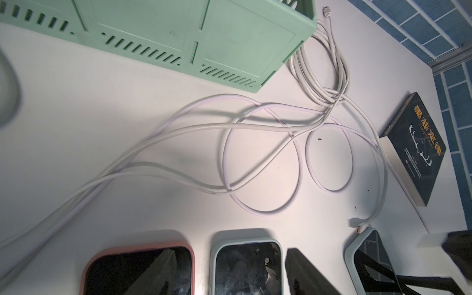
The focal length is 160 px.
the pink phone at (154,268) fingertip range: 40mm
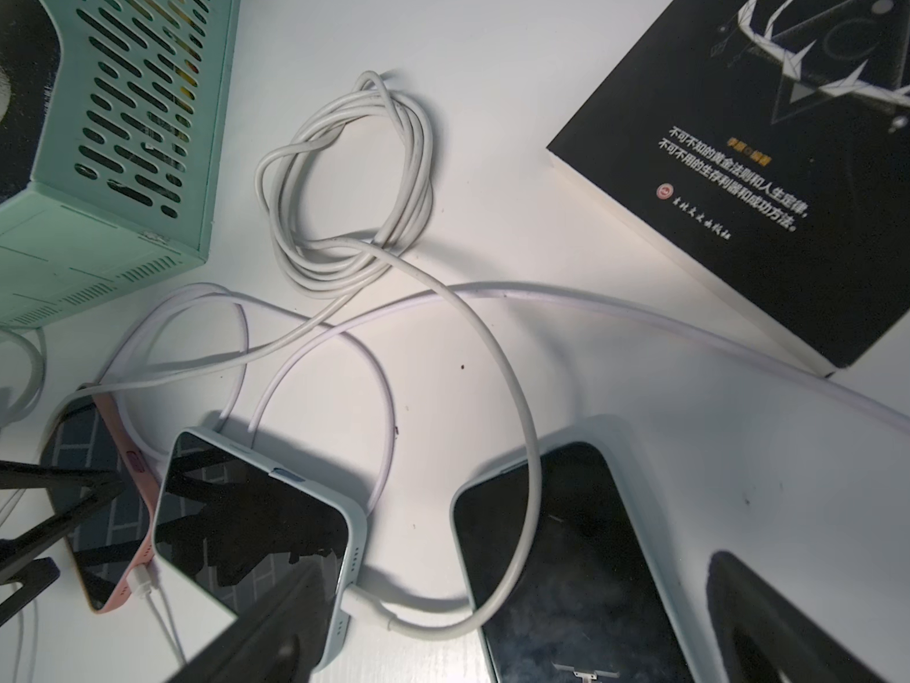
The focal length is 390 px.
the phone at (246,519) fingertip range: 180mm
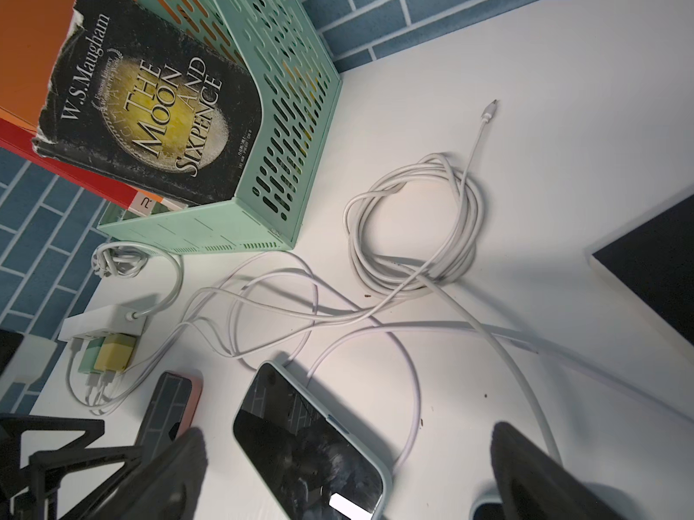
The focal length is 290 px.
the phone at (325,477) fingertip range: 144mm
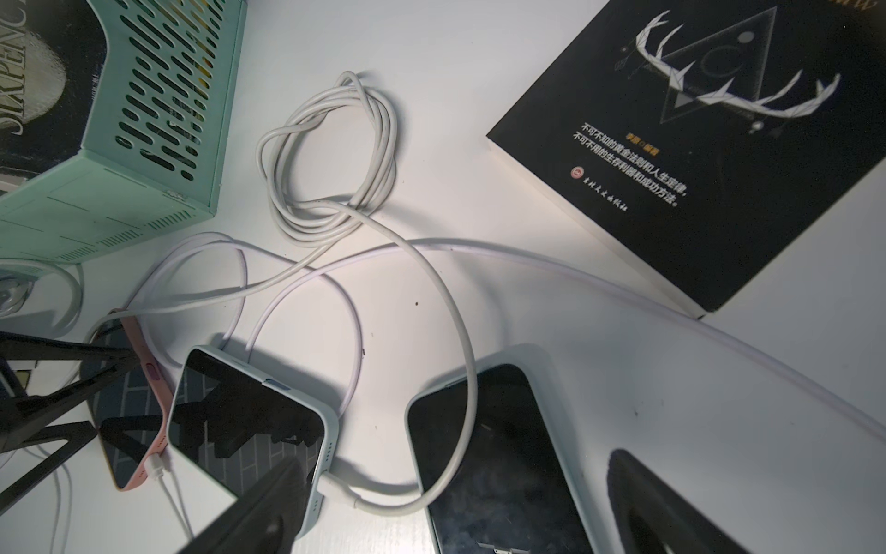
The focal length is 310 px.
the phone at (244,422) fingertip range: 180mm
